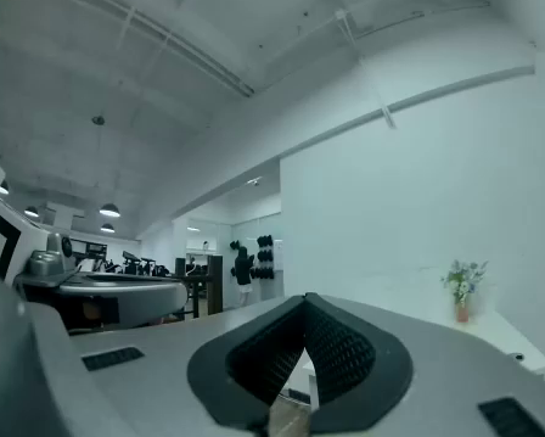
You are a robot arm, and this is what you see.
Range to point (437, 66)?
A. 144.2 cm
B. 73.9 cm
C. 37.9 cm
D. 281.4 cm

B. 73.9 cm

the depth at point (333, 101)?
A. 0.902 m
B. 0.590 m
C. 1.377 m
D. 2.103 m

C. 1.377 m

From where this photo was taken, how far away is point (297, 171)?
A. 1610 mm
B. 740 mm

A. 1610 mm

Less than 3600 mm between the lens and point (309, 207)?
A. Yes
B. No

A. Yes

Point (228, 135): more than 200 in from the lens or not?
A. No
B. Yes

A. No

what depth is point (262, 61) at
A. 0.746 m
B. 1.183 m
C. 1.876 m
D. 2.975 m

C. 1.876 m

